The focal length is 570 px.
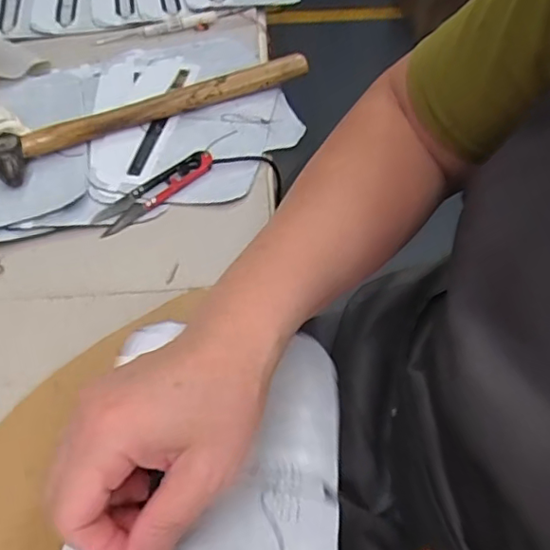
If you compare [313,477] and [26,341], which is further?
[26,341]

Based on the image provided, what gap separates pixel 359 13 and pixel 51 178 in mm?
2074

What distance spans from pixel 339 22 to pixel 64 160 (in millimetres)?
2021

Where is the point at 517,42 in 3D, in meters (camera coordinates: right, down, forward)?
(0.118, -0.114, 0.279)

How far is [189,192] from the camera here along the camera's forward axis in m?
0.439

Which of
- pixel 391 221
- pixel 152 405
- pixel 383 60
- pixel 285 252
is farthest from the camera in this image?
pixel 383 60

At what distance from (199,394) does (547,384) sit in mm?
149

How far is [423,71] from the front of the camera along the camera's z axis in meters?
0.337

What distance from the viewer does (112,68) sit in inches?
21.63

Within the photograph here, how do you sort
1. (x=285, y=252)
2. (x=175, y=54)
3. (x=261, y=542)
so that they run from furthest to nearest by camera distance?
(x=175, y=54) → (x=285, y=252) → (x=261, y=542)

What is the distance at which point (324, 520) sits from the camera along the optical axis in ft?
0.914

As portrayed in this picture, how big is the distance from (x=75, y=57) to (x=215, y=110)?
0.636 feet

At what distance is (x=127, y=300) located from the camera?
0.375m

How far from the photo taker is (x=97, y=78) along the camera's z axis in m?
0.545

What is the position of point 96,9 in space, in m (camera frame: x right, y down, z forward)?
(-0.202, -0.299, 0.643)

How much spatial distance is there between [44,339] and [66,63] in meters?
0.333

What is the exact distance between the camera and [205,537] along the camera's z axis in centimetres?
26.6

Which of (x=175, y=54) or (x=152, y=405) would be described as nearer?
(x=152, y=405)

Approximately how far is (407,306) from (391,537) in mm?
186

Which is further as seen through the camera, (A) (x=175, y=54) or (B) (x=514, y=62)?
(A) (x=175, y=54)

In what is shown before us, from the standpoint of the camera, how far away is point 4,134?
1.478 feet

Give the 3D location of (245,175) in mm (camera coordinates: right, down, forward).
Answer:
(-24, -78, 449)

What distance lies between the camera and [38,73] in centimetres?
55.2
